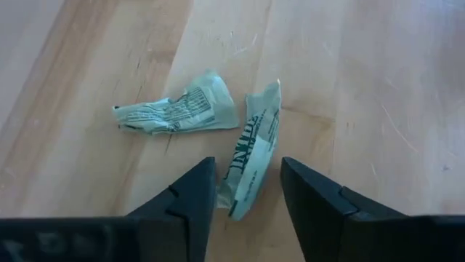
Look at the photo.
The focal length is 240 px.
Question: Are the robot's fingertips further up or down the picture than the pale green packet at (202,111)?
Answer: In the picture, the robot's fingertips appear further down.

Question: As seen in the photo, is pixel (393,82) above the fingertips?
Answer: Yes.

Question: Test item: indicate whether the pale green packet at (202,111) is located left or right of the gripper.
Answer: My answer: left.

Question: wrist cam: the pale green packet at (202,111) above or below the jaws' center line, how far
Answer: 2.5 cm up relative to the gripper axis.

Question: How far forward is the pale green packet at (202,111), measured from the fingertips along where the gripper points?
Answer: Around 1.0 cm forward.

